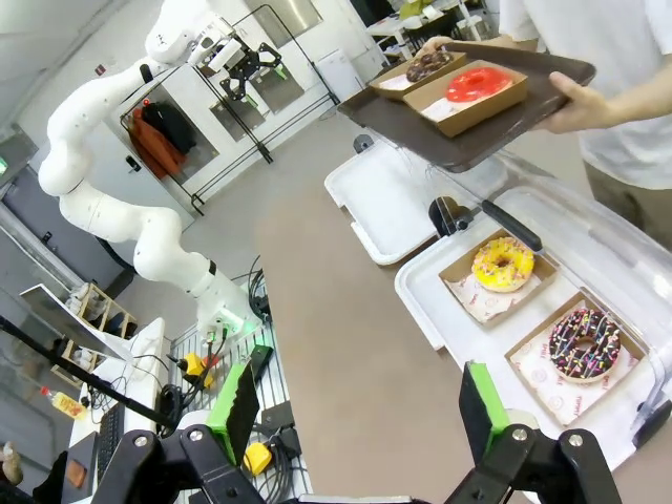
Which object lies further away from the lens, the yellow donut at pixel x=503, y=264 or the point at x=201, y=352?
The point at x=201, y=352.
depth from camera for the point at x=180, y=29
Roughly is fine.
66 cm.
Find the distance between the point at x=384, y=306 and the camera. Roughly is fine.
65 cm.
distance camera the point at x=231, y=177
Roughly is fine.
430 cm.
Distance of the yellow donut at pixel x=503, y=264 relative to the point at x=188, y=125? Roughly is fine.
411 cm.
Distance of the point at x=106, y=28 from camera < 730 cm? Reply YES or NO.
YES.
